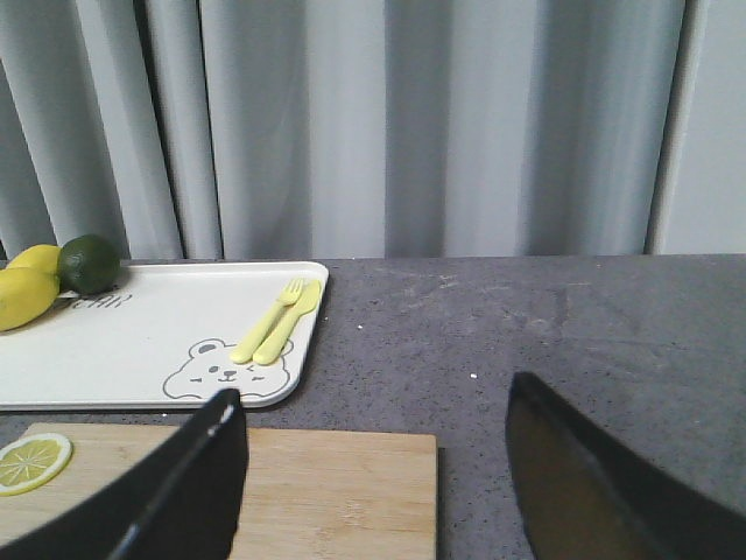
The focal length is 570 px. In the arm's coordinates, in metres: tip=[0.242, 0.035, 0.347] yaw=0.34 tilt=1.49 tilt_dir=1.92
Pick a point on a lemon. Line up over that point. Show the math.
Lemon: pixel (32, 460)
Where the gripper would land: below the picture
Gap right in the picture: about -0.272 m
Gap up in the picture: about 0.227 m
Picture right, in the arm's axes = (cos(yaw), sin(yaw)) = (cos(0.34), sin(0.34)) = (0.943, 0.333)
Picture up, in the arm's axes = (-sin(yaw), cos(yaw)) = (-0.333, 0.943)
Move = gap right * picture right + gap up * picture up = -0.272 * (0.943, 0.333) + 0.227 * (-0.333, 0.943) = (-0.332, 0.123) m
Goal = tip + move = (0.242, 0.035) + (-0.332, 0.123) = (-0.090, 0.158) m
Length of the move = sqrt((-0.332)^2 + 0.123^2) = 0.354 m
Lined up before the move (within 0.02 m)? 0.354 >= 0.02, so no
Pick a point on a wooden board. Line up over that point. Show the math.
Wooden board: pixel (330, 495)
Where the gripper would land: below the picture
Gap right in the picture: about -0.052 m
Gap up in the picture: about 0.188 m
Picture right, in the arm's axes = (cos(yaw), sin(yaw)) = (cos(0.34), sin(0.34)) = (0.943, 0.333)
Picture up, in the arm's axes = (-sin(yaw), cos(yaw)) = (-0.333, 0.943)
Move = gap right * picture right + gap up * picture up = -0.052 * (0.943, 0.333) + 0.188 * (-0.333, 0.943) = (-0.112, 0.160) m
Goal = tip + move = (0.242, 0.035) + (-0.112, 0.160) = (0.130, 0.195) m
Length of the move = sqrt((-0.112)^2 + 0.160^2) = 0.195 m
Lined up before the move (within 0.02 m)? 0.195 >= 0.02, so no
